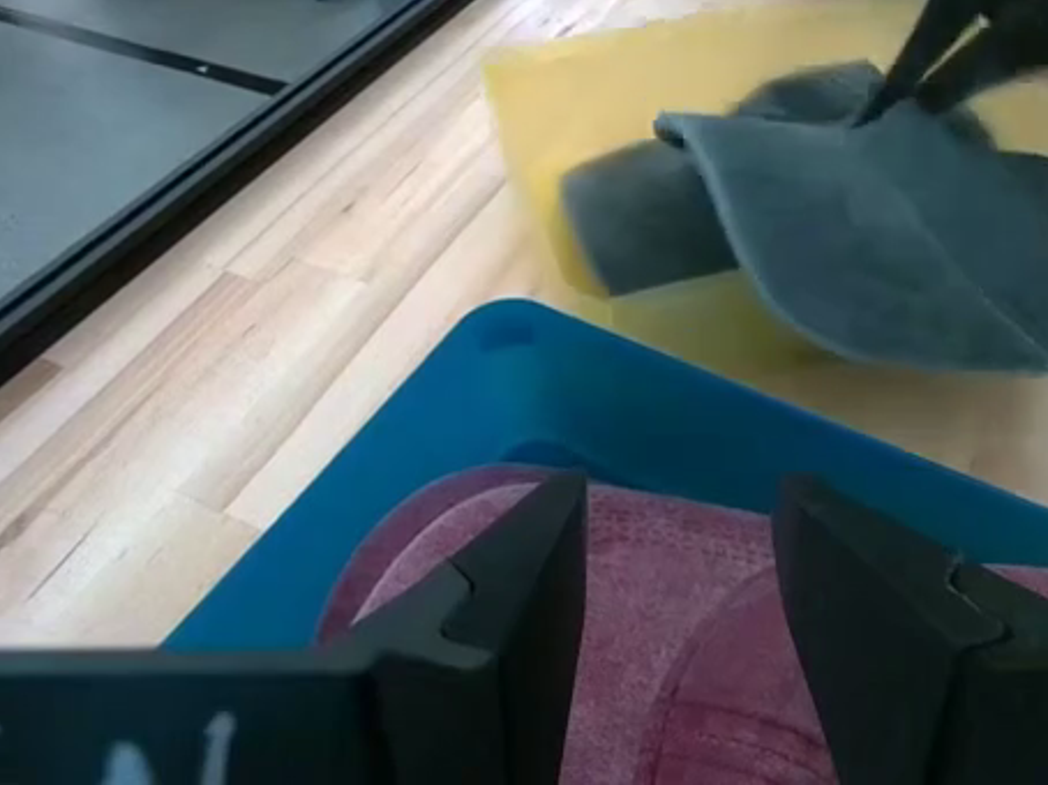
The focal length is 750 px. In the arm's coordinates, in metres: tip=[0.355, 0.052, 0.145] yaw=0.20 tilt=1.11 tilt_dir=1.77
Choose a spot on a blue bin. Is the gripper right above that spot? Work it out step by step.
Blue bin: at (587, 407)
Where the gripper would land: (657, 732)
Offset right in the picture ≈ -0.021 m
Offset up in the picture ≈ 0.129 m
Picture right, in the arm's axes = (cos(yaw), sin(yaw)) = (cos(0.20), sin(0.20)) = (0.980, 0.199)
Picture up, in the arm's axes = (-sin(yaw), cos(yaw)) = (-0.199, 0.980)
Move = offset right × picture right + offset up × picture up = -0.021 × (0.980, 0.199) + 0.129 × (-0.199, 0.980) = (-0.046, 0.122) m
Target = tip + move = (0.355, 0.052) + (-0.046, 0.122) = (0.309, 0.174) m
Length of the move = √((-0.046)² + 0.122²) = 0.130 m
Lined up (within 0.02 m)? 0.130 ≥ 0.02, so no
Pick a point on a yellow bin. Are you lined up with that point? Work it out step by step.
Yellow bin: at (580, 91)
Where the gripper would land: (657, 732)
Offset right in the picture ≈ -0.034 m
Offset up in the picture ≈ 0.412 m
Picture right, in the arm's axes = (cos(yaw), sin(yaw)) = (cos(0.20), sin(0.20)) = (0.980, 0.199)
Picture up, in the arm's axes = (-sin(yaw), cos(yaw)) = (-0.199, 0.980)
Move = offset right × picture right + offset up × picture up = -0.034 × (0.980, 0.199) + 0.412 × (-0.199, 0.980) = (-0.115, 0.397) m
Target = tip + move = (0.355, 0.052) + (-0.115, 0.397) = (0.240, 0.449) m
Length of the move = √((-0.115)² + 0.397²) = 0.413 m
Lined up (within 0.02 m)? 0.413 ≥ 0.02, so no
